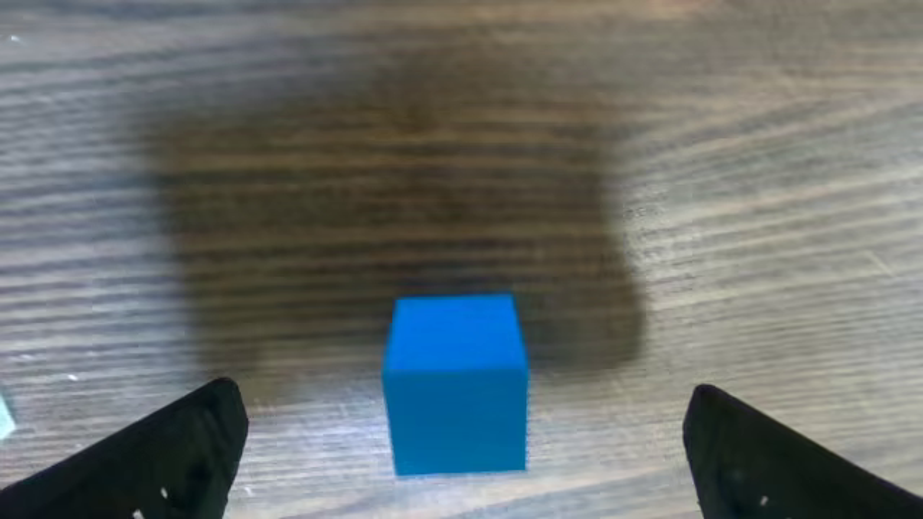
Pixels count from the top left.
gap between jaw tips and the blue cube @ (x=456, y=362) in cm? Distance is 2.1cm.
